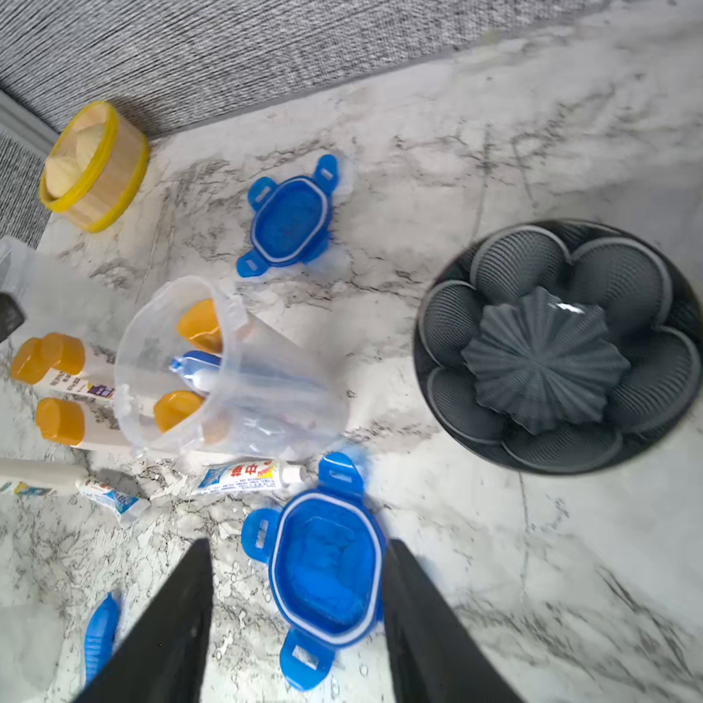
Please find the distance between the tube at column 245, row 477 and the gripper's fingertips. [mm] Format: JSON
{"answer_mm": 209}
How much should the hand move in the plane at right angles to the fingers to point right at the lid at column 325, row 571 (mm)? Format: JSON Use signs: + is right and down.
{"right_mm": 16, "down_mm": 155}
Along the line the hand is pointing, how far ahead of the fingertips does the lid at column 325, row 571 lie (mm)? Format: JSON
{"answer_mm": 106}
